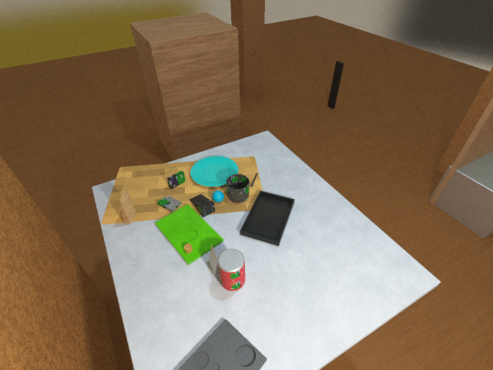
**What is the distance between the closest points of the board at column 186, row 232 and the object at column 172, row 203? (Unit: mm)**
10

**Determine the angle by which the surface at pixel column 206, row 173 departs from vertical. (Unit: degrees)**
90

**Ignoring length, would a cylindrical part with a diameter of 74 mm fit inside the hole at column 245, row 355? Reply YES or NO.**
NO

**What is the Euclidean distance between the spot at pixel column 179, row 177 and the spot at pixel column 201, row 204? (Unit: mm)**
182

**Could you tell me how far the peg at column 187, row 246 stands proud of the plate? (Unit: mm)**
18

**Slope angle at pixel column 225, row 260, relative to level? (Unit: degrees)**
0

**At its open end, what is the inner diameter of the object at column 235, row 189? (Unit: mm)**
83

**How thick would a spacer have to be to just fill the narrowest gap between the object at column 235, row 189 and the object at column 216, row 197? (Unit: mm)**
15

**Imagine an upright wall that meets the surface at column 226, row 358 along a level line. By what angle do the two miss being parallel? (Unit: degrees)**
90

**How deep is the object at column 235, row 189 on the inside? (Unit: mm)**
72

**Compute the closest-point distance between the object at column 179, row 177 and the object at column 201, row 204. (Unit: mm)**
94

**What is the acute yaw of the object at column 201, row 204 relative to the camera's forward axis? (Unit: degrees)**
34

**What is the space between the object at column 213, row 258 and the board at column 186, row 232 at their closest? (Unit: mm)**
27

